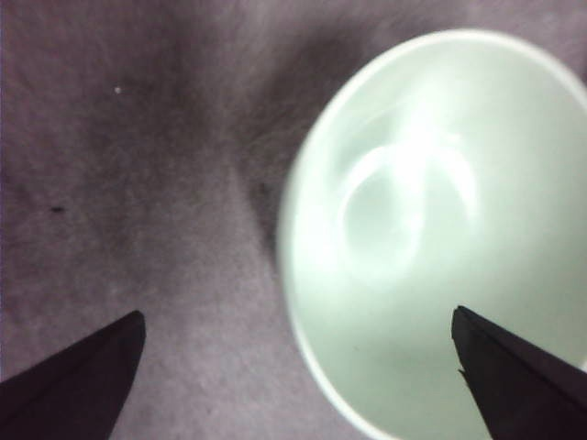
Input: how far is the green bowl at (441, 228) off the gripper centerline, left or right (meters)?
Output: right: 0.063 m
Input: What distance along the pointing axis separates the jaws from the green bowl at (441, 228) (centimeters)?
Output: 7.1 cm
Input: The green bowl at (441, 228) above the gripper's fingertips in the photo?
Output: yes
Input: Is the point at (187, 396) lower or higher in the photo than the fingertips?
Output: lower
